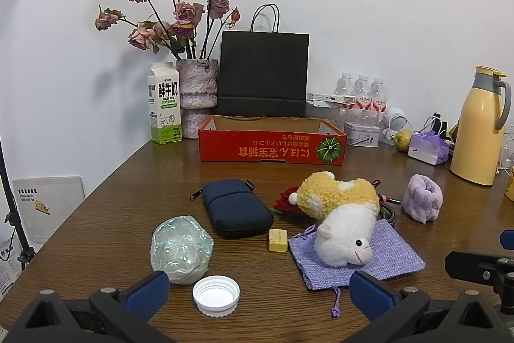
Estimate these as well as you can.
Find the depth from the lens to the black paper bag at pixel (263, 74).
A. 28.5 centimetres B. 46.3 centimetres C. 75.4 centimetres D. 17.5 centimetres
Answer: C.
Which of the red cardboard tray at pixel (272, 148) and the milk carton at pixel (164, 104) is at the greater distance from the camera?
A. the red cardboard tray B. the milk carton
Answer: B.
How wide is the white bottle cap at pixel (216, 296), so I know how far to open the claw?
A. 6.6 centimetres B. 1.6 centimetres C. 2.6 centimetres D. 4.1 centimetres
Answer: D.
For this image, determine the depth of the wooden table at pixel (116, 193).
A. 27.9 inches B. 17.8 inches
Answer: B.
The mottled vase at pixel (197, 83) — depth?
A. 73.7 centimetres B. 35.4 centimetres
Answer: A.
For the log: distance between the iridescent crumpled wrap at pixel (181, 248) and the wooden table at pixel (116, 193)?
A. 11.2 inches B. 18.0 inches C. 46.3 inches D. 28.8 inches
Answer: A.
